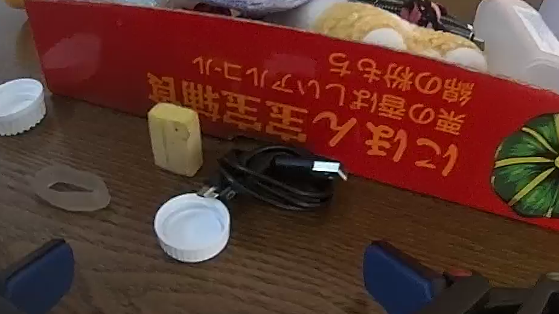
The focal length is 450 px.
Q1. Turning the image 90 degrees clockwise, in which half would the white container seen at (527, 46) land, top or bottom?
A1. bottom

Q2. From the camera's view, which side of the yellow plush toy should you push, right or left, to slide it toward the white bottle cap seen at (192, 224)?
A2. right

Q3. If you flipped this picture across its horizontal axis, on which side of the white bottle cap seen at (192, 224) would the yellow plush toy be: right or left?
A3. right

